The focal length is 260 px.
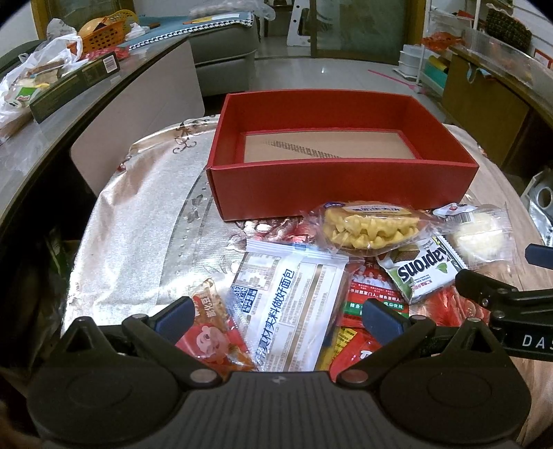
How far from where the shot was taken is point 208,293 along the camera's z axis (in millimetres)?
192

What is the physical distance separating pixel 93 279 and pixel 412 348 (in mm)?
281

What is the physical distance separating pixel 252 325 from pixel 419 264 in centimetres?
14.3

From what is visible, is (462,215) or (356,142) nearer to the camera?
(462,215)

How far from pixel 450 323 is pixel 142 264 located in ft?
1.007

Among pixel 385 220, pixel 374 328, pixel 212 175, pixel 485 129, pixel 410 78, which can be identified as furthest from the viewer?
pixel 410 78

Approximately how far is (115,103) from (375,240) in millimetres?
396

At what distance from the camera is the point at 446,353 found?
0.060 m

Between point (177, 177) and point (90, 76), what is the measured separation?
29.0 cm

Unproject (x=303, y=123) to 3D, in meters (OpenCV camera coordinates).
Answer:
(0.038, -0.175, 0.356)

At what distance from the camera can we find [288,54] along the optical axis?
1565 millimetres

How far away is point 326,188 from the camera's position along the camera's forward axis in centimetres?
23.0

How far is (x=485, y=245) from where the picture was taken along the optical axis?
0.187m

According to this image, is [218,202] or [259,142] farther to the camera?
[259,142]

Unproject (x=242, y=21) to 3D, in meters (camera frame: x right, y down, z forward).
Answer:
(-0.116, -0.695, 0.591)

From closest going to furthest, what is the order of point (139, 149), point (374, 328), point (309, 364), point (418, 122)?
point (374, 328) < point (309, 364) < point (418, 122) < point (139, 149)

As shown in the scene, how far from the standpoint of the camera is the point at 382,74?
4.191ft

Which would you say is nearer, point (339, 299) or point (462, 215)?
point (339, 299)

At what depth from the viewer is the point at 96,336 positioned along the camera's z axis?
67mm

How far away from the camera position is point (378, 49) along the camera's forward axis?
54.34 inches

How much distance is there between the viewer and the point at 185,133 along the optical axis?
36.6 centimetres

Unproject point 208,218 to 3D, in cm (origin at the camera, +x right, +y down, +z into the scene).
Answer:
(-7.4, -2.3, 26.8)

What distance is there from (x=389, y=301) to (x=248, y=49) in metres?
0.886
